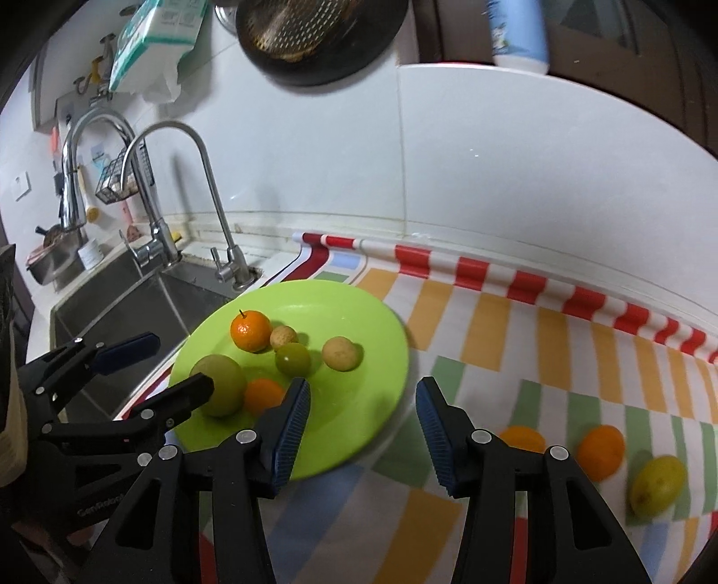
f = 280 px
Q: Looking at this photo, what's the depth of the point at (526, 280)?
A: Approx. 25.4 centimeters
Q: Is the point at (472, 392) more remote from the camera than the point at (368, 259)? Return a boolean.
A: False
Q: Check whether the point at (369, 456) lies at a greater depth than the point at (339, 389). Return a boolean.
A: False
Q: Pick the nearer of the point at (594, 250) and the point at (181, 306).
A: The point at (594, 250)
